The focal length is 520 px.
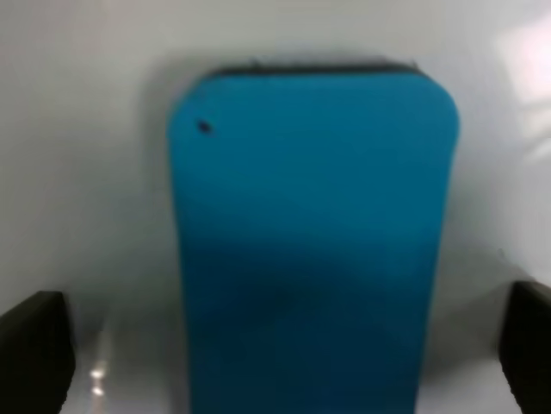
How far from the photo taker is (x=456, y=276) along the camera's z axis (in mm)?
109

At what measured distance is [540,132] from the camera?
98 mm

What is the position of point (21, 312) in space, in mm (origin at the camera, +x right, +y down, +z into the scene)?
(-50, 20, 104)

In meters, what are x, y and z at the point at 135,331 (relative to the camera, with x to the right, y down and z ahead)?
(-0.031, 0.027, 0.118)

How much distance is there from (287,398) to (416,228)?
47 mm

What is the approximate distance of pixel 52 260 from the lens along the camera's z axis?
113 mm

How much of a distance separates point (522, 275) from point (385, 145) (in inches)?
1.69

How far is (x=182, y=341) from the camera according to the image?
11.9cm

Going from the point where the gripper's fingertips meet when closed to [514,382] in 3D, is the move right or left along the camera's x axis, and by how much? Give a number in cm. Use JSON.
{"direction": "right", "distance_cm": 4.9}

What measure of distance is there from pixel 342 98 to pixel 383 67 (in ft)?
0.041

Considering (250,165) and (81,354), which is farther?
(81,354)

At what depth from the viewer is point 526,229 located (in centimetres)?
10.4

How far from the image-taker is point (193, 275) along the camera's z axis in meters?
0.103

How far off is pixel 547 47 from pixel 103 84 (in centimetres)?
8.2

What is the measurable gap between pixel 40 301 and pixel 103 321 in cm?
1.4

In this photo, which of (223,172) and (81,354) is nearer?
(223,172)

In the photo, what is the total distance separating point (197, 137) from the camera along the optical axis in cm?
9.3

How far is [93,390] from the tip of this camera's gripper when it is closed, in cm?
4.9

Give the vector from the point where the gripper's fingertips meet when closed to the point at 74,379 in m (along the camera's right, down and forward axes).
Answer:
(-0.052, 0.009, 0.004)

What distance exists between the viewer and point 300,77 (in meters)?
0.090

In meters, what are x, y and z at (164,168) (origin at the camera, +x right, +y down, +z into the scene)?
(-0.022, -0.008, 0.105)

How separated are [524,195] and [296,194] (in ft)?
0.147

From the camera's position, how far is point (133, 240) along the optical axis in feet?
0.362
